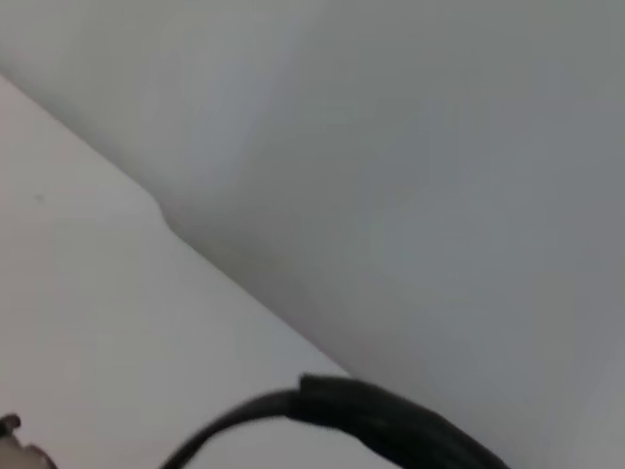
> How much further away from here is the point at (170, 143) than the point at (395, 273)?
Roughly 8.4 cm
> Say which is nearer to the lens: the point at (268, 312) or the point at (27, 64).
The point at (268, 312)
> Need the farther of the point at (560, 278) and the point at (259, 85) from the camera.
The point at (259, 85)
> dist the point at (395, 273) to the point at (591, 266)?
Roughly 12.3 cm
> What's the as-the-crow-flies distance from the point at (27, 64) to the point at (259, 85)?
Roughly 22.1 cm
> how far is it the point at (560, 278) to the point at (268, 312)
Roughly 18.4 cm
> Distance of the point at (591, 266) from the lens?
Roughly 45.7 cm
